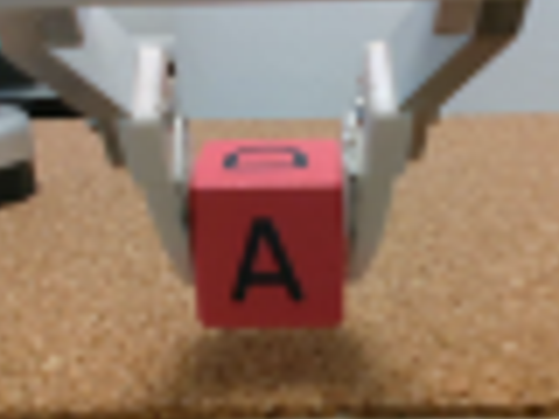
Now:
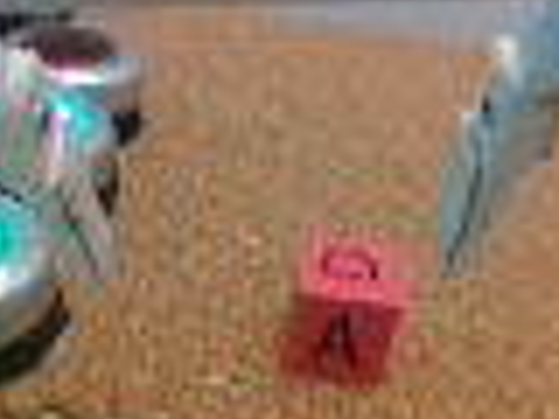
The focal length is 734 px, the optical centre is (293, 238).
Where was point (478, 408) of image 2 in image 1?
[410, 353]
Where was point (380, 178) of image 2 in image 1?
hidden
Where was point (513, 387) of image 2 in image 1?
[458, 331]
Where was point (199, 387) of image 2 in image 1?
[28, 372]
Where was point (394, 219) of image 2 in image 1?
hidden
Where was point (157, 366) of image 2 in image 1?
out of view
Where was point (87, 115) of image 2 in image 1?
out of view
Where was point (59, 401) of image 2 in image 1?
out of view
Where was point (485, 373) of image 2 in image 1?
[420, 323]
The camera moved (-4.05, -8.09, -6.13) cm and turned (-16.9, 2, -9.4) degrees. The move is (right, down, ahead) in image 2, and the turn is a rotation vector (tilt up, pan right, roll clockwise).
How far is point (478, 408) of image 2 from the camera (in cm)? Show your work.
Match in image 1: (410, 353)
Lens distortion: small
Corrected for the turn = (410, 353) rotated by (16.9, -2, 9.4) degrees = (381, 151)
Disparity in y = 151 - 408 = -257 px
Pixels from centre = 151 - 238 = -87 px
Depth = (focal length × move down - pixels from centre × move ahead) / disparity = (734 × (-8.09) - (-87) × (-6.13)) / (-257) = (-5938.06 - 533.31) / (-257) = -6471.37 / (-257) = 25.2 cm
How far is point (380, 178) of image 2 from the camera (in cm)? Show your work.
Match in image 1: hidden, so can't triangulate
Estimated depth ≈ 37.2 cm
